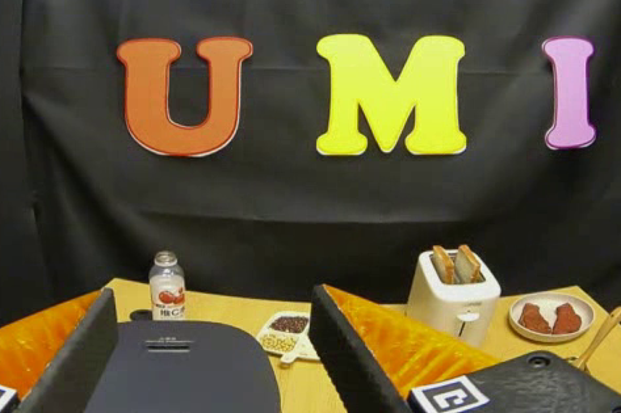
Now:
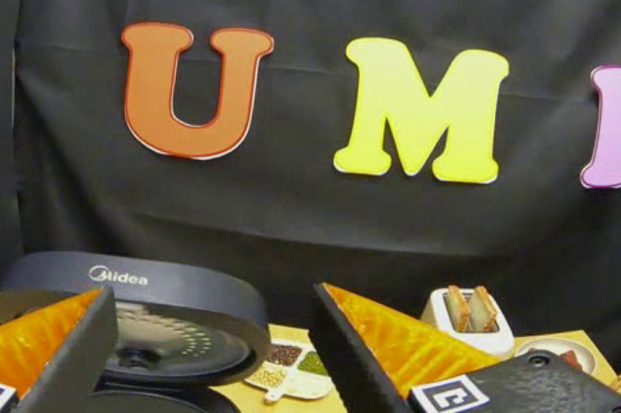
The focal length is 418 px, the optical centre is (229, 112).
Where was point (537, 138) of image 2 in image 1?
[499, 108]
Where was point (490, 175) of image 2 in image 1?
[459, 145]
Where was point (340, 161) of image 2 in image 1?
[322, 146]
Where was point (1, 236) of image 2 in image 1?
[21, 244]
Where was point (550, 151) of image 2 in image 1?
[513, 119]
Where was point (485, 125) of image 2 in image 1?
[448, 101]
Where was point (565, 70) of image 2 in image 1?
[517, 45]
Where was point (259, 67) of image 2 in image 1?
[241, 70]
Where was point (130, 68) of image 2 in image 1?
[127, 81]
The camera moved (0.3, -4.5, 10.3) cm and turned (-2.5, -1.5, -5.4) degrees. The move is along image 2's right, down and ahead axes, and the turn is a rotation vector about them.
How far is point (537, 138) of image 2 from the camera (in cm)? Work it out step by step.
Same point in image 1: (499, 108)
Lens distortion: too large to triangulate
Depth by eye ≈ 70.2 cm
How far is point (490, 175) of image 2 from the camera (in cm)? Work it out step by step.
Same point in image 1: (459, 145)
Lens distortion: too large to triangulate
Depth by eye ≈ 73.2 cm
